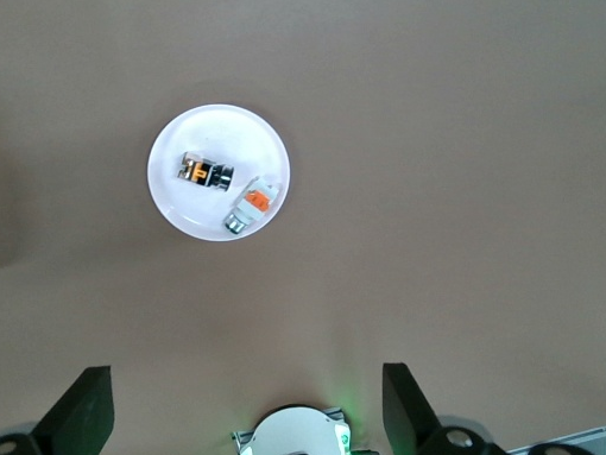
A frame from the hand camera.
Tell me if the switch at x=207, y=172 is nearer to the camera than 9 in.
no

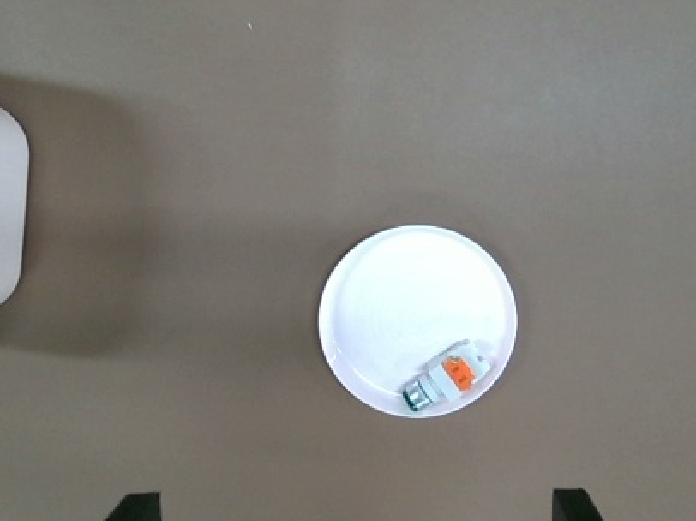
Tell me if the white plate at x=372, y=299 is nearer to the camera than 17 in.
no

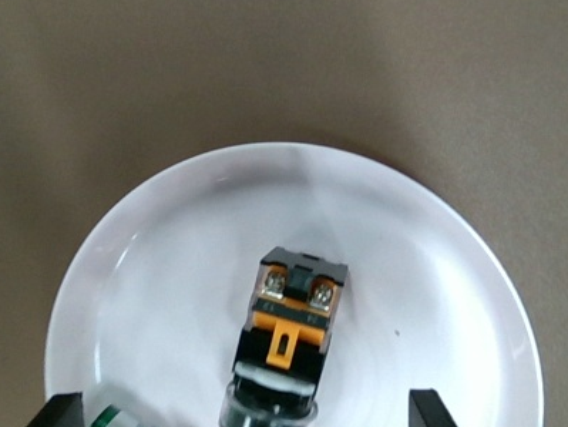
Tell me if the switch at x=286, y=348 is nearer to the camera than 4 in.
no

